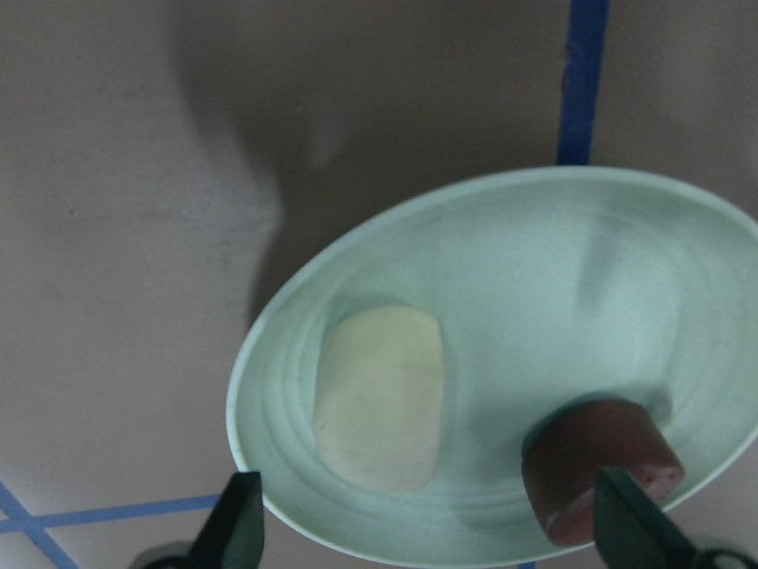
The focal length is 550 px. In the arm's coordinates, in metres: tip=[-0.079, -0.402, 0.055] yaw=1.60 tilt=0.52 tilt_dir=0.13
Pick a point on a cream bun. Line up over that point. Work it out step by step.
Cream bun: at (381, 397)
Going straight down, the gripper lands at: (418, 437)
Error right in the image ~ -0.012 m
Error up in the image ~ 0.015 m
Image right, in the arm's axes = (cos(yaw), sin(yaw)) = (cos(1.60), sin(1.60)) = (-0.029, 1.000)
Image up, in the arm's axes = (-sin(yaw), cos(yaw)) = (-1.000, -0.029)
Move = error right * image right + error up * image up = -0.012 * (-0.029, 1.000) + 0.015 * (-1.000, -0.029) = (-0.015, -0.012) m
Goal = tip + move = (-0.079, -0.402) + (-0.015, -0.012) = (-0.094, -0.414) m
Length of the move = sqrt((-0.015)**2 + (-0.012)**2) = 0.019 m
Lined up before moving (within 0.02 m)? 0.019 < 0.02, so yes
